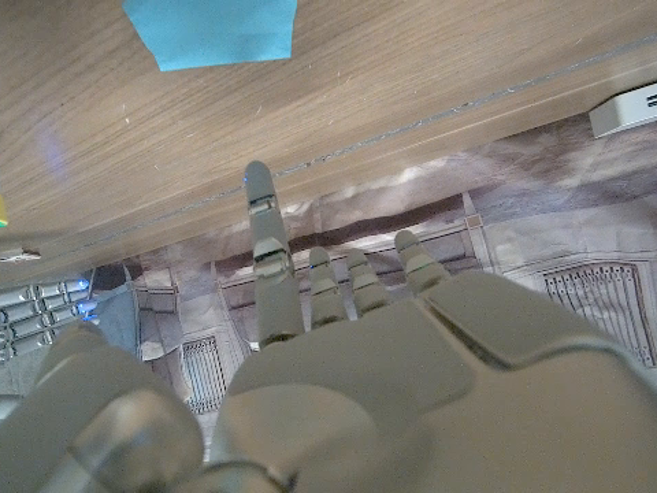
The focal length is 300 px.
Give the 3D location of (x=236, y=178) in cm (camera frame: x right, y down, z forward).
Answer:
(-12.9, -8.6, 41.3)

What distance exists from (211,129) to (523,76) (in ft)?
1.042

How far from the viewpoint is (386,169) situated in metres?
0.620

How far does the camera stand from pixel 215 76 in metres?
0.186

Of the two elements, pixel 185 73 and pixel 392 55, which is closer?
pixel 185 73

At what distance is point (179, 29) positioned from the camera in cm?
14.1

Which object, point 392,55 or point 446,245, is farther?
point 446,245

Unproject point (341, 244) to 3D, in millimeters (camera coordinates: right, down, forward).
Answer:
(27, -4, 689)

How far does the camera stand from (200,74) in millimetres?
181

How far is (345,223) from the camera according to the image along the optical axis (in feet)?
2.259

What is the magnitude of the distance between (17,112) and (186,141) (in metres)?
0.114

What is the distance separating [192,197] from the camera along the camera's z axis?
44.3cm

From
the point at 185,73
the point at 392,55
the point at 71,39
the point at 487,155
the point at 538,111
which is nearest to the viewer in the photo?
the point at 71,39

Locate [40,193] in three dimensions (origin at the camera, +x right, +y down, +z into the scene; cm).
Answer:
(-28.7, -4.8, 28.0)

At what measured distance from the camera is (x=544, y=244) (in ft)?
2.096

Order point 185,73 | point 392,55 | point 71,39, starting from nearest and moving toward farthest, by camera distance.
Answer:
point 71,39 → point 185,73 → point 392,55

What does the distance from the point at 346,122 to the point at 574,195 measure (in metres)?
0.516

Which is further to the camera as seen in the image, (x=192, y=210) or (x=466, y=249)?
(x=466, y=249)

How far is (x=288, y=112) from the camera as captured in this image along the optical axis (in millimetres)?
264

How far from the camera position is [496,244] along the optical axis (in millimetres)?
650

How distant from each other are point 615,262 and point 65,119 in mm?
803

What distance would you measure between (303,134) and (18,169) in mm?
249

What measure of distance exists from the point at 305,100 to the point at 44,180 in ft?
0.805
